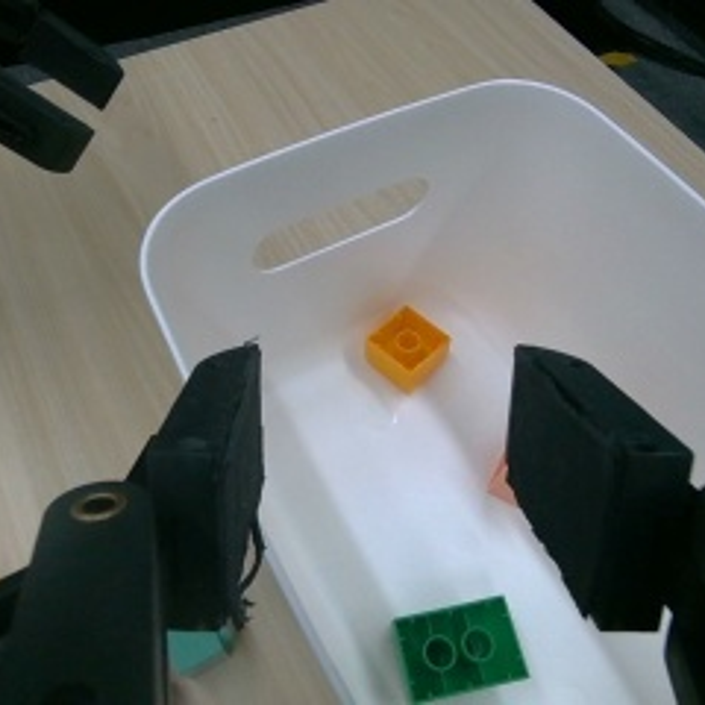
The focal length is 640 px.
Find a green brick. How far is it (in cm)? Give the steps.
Position in the image: (459, 641)
Edge pixels: (400, 662), (514, 636)
Apparent span = √((514 - 400)² + (662 - 636)²) = 117 px
True span ≈ 4.7 cm
Depth = focal length × true span / apparent span = 640 × 4.7 / 117 = 25.7 cm
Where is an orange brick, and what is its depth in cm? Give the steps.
Position in the image: (406, 345)
Edge pixels: (382, 376), (428, 319)
Apparent span = √((428 - 382)² + (376 - 319)²) = 73 px
True span ≈ 3.8 cm
Depth = focal length × true span / apparent span = 640 × 3.8 / 73 = 33.3 cm
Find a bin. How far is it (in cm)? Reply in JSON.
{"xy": [621, 192], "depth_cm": 24.1}
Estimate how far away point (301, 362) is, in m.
0.330
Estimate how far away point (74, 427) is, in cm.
32.3
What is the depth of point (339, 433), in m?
0.322
